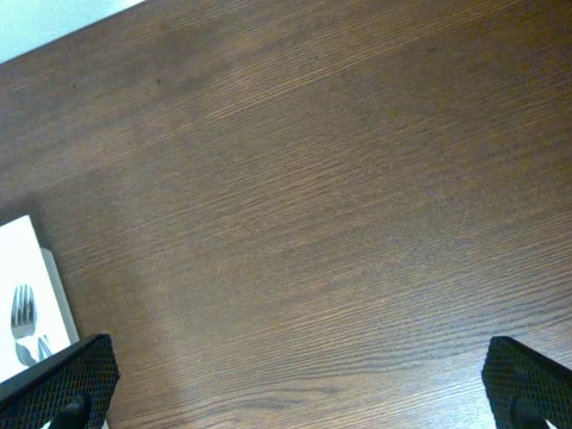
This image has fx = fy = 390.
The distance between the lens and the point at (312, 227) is 353 mm.
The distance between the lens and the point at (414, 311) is 334 mm.
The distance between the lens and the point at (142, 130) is 386 mm.
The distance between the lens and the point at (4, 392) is 66 mm.
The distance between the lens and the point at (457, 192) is 335 mm.
